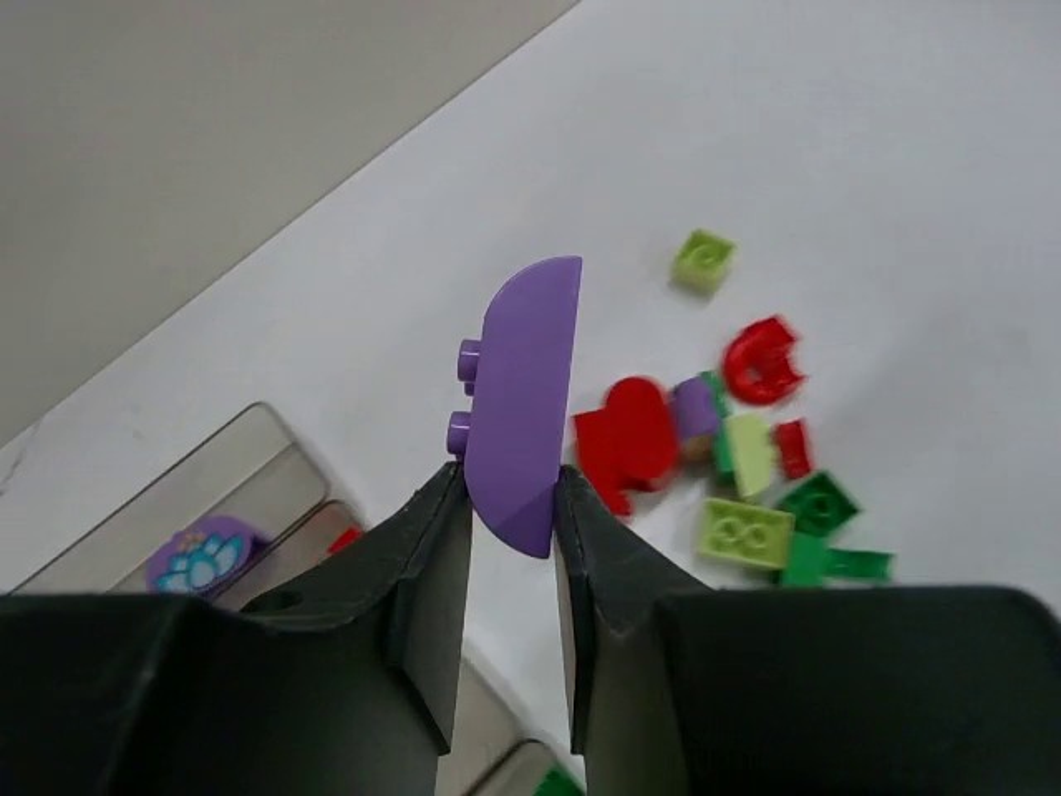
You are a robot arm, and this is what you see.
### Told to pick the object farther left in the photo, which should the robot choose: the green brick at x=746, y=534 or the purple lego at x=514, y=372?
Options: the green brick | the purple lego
the purple lego

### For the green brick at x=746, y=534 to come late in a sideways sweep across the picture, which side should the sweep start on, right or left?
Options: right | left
left

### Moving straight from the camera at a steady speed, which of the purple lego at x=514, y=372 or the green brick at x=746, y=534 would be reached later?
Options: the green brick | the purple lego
the green brick

